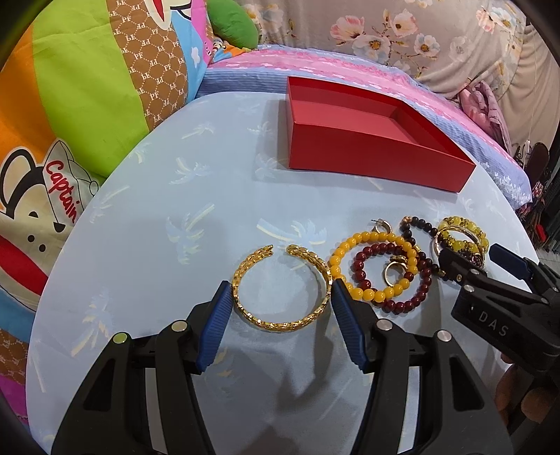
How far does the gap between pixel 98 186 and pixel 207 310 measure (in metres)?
0.248

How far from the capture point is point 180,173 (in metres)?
0.189

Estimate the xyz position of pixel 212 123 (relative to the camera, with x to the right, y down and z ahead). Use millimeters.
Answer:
(-94, -147, 267)

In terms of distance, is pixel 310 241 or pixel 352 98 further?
pixel 352 98

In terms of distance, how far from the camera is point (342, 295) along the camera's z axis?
0.098 metres

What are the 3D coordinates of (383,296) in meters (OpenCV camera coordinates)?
(0.064, 0.043, 0.116)

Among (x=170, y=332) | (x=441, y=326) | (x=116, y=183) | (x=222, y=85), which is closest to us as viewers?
(x=170, y=332)

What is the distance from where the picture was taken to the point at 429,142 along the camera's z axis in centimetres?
26.9

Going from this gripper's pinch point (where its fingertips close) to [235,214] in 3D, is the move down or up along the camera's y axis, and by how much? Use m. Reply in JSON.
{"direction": "up", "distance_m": 0.045}

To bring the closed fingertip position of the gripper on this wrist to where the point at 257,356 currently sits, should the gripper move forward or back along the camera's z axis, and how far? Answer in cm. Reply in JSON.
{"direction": "back", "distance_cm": 3.0}

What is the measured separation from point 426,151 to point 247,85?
0.407 m

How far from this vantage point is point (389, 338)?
0.063 metres

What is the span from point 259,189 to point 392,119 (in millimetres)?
358

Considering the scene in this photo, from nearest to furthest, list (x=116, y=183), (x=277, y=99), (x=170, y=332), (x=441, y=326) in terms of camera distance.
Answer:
1. (x=170, y=332)
2. (x=441, y=326)
3. (x=116, y=183)
4. (x=277, y=99)

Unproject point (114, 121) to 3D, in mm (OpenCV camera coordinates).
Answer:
(-210, -134, 187)

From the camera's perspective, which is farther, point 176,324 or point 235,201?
point 235,201

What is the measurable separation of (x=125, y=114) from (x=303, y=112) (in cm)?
26.8

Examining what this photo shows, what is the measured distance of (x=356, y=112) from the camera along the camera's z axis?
13.62 inches

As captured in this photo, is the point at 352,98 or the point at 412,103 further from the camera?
the point at 412,103

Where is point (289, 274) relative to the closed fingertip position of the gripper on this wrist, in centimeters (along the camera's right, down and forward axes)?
(0.6, -0.5, 0.4)

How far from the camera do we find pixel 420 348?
6.0 cm

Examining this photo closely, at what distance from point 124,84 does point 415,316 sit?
0.396 m

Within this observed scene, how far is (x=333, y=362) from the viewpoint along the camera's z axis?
100 mm

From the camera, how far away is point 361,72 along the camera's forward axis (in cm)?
61.9

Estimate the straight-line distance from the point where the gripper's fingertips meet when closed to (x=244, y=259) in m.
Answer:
0.028

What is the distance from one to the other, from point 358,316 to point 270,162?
0.562 ft

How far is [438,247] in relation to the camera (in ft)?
0.507
